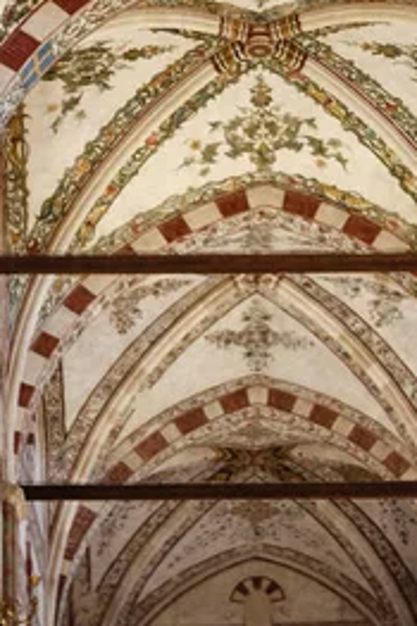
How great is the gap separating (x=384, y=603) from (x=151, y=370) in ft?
28.6

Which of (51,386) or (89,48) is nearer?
(89,48)

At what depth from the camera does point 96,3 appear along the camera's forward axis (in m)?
18.6

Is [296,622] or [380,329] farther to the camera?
[296,622]

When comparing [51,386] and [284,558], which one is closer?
[51,386]

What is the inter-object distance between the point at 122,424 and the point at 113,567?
6145 millimetres

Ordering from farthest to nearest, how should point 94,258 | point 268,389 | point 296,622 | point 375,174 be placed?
point 296,622, point 268,389, point 375,174, point 94,258

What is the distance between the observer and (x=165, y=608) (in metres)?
34.5

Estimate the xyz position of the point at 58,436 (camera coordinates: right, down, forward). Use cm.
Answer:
(-173, 143, 2604)

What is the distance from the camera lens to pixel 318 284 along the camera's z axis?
25.8 metres

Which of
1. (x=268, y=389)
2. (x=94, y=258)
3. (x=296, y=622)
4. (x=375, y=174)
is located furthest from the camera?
(x=296, y=622)

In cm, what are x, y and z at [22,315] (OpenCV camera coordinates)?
(-179, 2, 2179)

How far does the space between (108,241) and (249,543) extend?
12.4 meters

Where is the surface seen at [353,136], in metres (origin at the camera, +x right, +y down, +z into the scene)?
(1.44, -1.75, 22.39)

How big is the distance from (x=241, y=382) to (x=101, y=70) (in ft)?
25.1

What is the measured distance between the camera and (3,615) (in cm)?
1872

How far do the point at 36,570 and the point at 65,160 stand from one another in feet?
19.1

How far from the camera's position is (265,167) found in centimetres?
2339

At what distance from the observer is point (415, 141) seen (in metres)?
21.7

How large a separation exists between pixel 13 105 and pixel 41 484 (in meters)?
6.26

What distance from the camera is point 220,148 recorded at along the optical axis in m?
22.9

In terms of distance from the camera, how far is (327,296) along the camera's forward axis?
85.0ft

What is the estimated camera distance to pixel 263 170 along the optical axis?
923 inches
